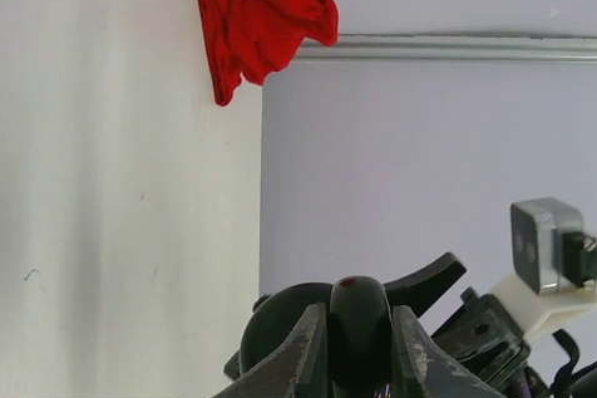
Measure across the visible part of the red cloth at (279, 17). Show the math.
Real size ≈ 12.8 cm
Endpoints: (204, 29), (336, 9)
Apparent size = √((336 - 204)² + (29 - 9)²) = 134 px
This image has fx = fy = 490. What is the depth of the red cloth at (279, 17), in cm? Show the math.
Depth = focal length · real size / apparent size = 490 · 12.8 / 134 = 46.8 cm
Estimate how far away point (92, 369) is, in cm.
27.4
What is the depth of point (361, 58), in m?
0.794
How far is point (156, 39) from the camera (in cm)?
35.7
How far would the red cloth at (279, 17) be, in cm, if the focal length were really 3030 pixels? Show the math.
Depth = focal length · real size / apparent size = 3030 · 12.8 / 134 = 289.4 cm
